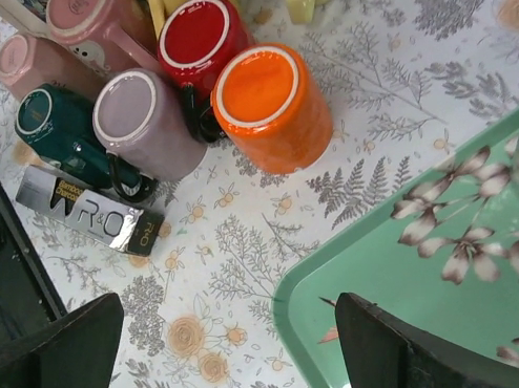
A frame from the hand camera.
From the camera's perspective, should a hand pushing the small pink mug near 106,29 sideways toward the gripper start on its left or right side?

left

If a left-to-right scan line sweeps across the photo, does it pass the gripper after or before the small pink mug near 106,29?

after

If the dark green mug near 53,124 were pushed directly away from the centre of the photo, which way would it move in the image, right or left?

left

Suppose the arm on whichever side of the frame is closer handles the green tray near 480,315. Is that the left-side arm?

no

To slip past the green tray near 480,315 without contact, should the gripper travel along the right or left part of the frame?

left

